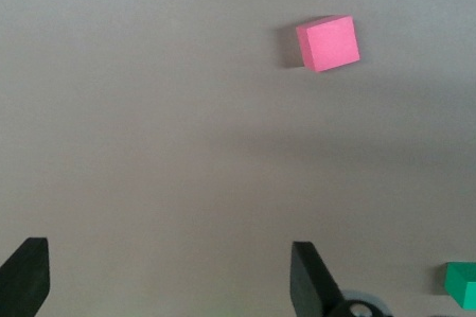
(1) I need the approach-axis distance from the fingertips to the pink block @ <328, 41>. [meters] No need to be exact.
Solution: Something like 0.38 meters.
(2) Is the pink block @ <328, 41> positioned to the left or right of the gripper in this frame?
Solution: I'd say right.
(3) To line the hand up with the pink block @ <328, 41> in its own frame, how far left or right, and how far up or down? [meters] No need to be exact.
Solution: You'd move 0.18 meters right and 0.12 meters up.
